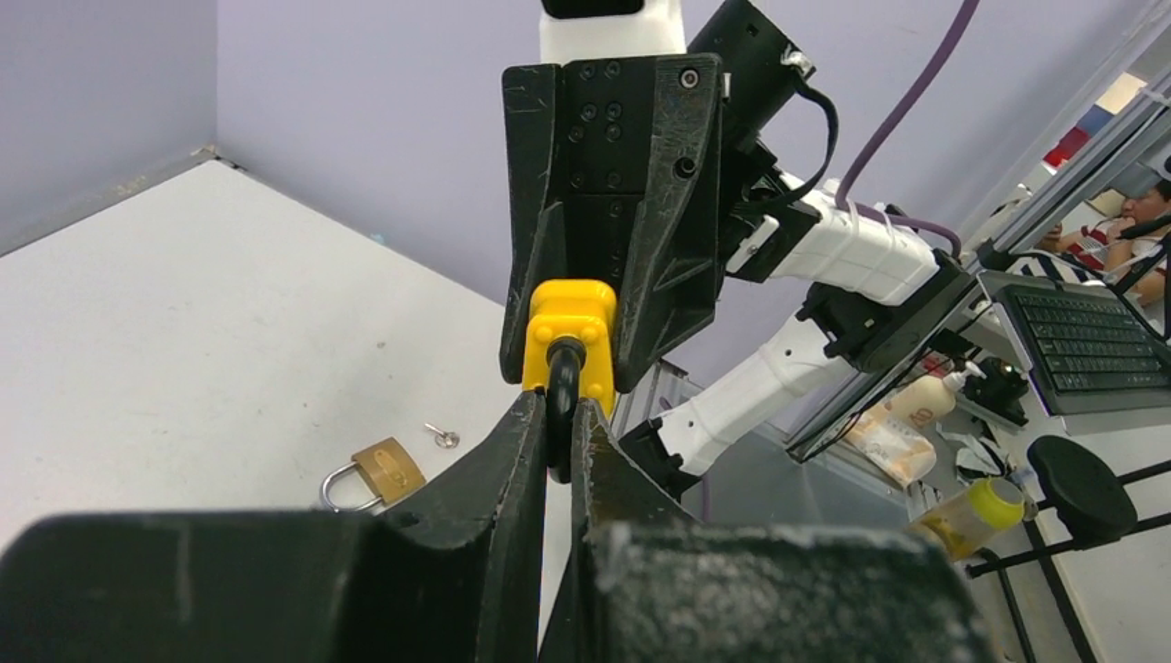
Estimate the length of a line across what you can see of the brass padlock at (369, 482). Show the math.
Actual size ≈ 5.5 cm
Endpoints: (355, 454), (378, 501)
Size in the image = √((378 − 355)² + (501 − 454)²) = 52 px
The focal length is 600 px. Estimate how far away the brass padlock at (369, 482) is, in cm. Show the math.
Depth = focal length × actual size / size in the image = 600 × 5.5 / 52 = 63.5 cm
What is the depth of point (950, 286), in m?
0.472
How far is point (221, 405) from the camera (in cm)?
62.4
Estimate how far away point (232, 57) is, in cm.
84.5
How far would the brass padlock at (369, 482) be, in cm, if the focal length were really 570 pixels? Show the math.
Depth = focal length × actual size / size in the image = 570 × 5.5 / 52 = 60.3 cm
